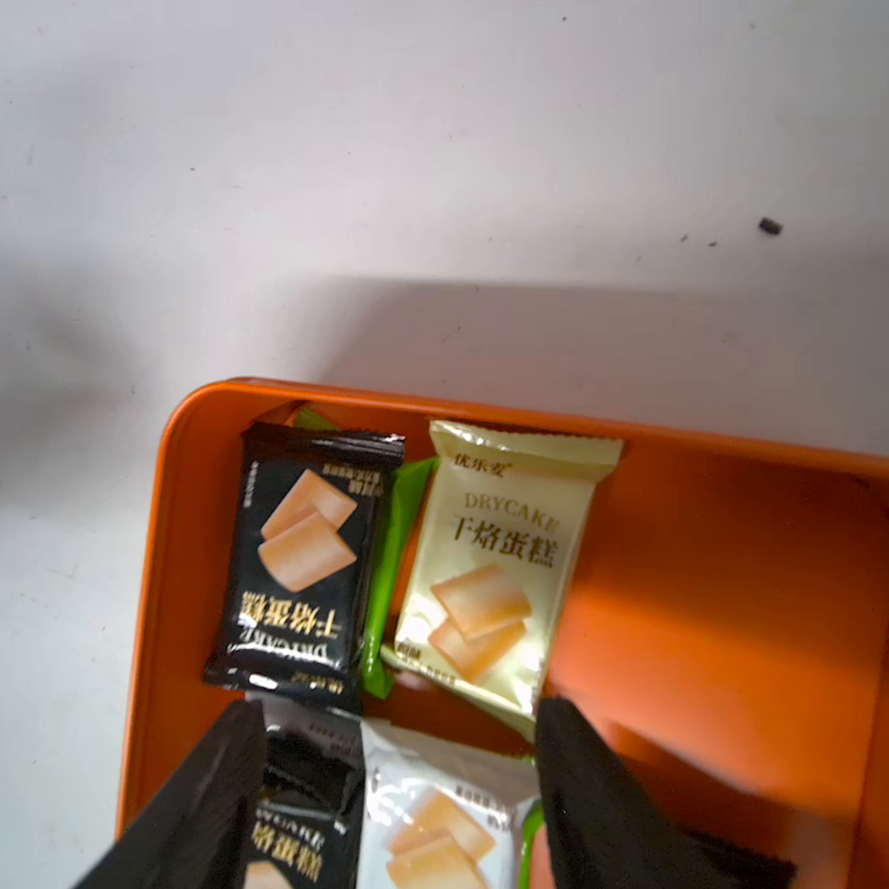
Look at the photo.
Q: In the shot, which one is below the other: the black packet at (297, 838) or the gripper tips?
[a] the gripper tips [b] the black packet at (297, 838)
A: [b] the black packet at (297, 838)
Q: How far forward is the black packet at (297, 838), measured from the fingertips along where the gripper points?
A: 17mm.
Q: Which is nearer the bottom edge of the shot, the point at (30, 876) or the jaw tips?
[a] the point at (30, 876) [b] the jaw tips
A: [a] the point at (30, 876)
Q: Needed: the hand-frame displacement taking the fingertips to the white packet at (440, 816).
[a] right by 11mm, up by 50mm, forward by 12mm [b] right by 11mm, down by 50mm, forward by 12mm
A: [b] right by 11mm, down by 50mm, forward by 12mm
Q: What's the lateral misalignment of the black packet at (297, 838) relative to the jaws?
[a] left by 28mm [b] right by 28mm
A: [a] left by 28mm
